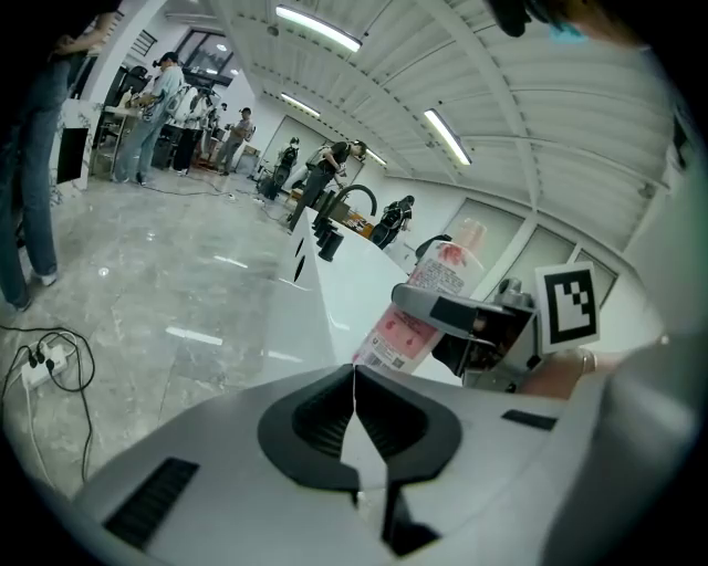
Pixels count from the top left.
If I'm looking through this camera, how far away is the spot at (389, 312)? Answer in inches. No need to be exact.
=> approx. 7 inches
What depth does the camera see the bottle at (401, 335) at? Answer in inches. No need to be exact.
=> approx. 6 inches
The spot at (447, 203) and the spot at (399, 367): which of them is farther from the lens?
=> the spot at (447, 203)
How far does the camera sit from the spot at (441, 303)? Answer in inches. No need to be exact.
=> approx. 5 inches
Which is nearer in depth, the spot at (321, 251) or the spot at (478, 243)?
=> the spot at (478, 243)
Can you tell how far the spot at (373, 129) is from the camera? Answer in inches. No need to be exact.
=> approx. 143 inches
